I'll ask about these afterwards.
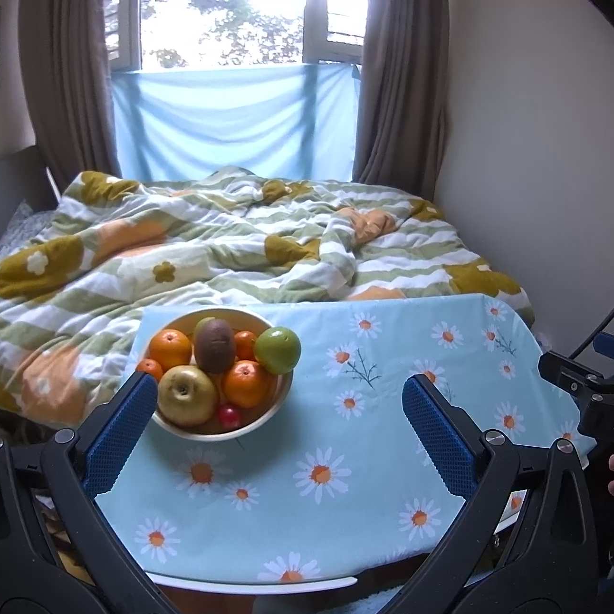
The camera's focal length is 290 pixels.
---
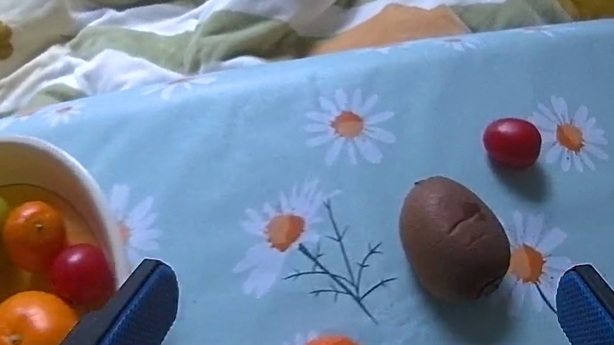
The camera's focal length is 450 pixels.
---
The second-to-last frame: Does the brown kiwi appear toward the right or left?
left
